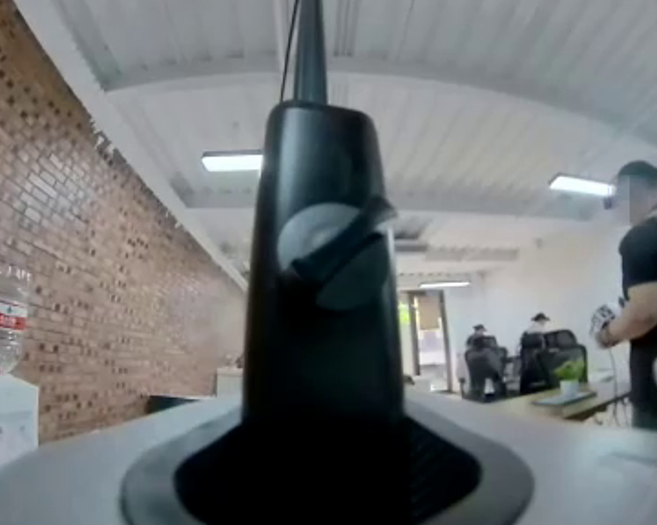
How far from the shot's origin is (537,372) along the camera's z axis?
77.26 inches

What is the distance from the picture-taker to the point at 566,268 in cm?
346.5

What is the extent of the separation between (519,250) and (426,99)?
3.79m

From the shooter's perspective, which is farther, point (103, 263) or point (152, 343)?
point (152, 343)

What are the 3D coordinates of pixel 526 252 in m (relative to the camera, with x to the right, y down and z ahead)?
(3.363, -0.157, 4.158)

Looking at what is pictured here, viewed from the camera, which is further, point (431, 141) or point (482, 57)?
point (431, 141)

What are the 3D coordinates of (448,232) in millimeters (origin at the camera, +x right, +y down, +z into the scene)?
(1666, -414, 3675)

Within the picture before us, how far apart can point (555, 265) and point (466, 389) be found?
8.754ft

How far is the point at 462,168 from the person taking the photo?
2.42 meters

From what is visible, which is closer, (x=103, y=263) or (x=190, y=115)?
(x=103, y=263)

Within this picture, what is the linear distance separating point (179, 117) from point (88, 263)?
4.036 ft

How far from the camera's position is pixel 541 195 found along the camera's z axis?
9.076 ft

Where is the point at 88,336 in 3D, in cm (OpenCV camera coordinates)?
(-141.6, 45.2, 127.2)

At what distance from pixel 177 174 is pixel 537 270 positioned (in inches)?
204.58

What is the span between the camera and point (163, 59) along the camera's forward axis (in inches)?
50.76

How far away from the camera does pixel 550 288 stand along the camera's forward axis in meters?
3.68

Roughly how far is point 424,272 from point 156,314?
4257 mm

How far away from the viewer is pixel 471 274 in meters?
4.99

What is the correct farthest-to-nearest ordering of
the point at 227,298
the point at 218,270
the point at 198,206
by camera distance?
the point at 227,298 → the point at 218,270 → the point at 198,206

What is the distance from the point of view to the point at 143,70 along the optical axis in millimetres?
1322

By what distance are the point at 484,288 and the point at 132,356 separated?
17.812ft

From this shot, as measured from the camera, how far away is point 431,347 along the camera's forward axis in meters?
4.87

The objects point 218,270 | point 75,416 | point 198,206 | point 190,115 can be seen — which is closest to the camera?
point 75,416
